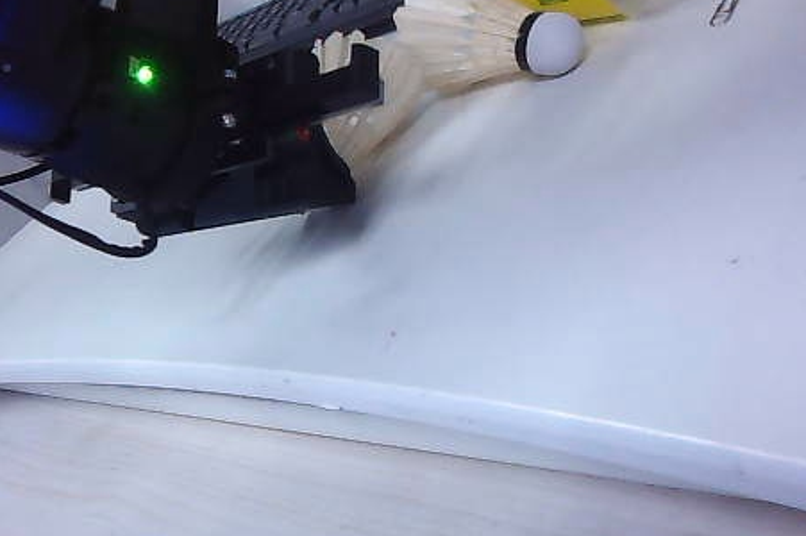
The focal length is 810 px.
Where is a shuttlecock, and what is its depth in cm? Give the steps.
Location: (472, 34)
Endpoints: (400, 6), (553, 75)
Size in the image = √((553 − 400)² + (75 − 6)²) = 168 px
Physical size ≈ 8.0 cm
Distance = focal length × physical size / size in the image = 810 × 8.0 / 168 = 38.6 cm
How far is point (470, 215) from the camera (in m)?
0.322
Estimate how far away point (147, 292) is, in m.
0.432
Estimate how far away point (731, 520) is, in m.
0.237
